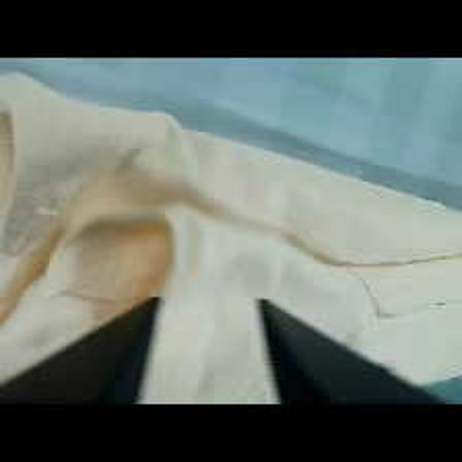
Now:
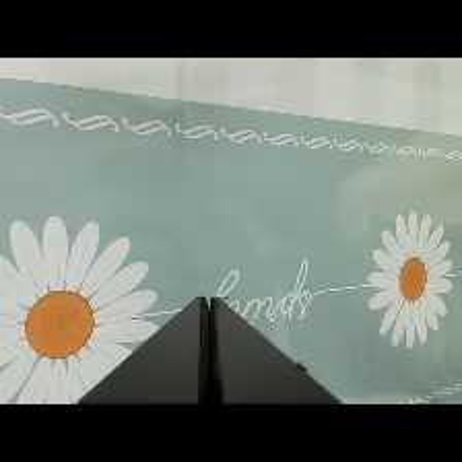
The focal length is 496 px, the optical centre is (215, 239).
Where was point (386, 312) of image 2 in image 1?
out of view
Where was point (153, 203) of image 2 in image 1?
out of view
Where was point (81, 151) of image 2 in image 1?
out of view
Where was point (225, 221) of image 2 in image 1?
out of view
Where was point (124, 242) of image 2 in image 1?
out of view
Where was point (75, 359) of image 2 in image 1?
out of view
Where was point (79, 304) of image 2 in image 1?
out of view
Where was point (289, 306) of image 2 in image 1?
out of view
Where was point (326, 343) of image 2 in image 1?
out of view
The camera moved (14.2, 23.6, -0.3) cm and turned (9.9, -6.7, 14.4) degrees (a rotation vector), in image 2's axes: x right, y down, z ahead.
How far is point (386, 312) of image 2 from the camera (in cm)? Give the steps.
Match in image 1: out of view, so can't triangulate
Depth by eye ~ 42.7 cm
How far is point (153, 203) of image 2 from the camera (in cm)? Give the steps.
Match in image 1: out of view, so can't triangulate
Depth by eye ~ 30.5 cm
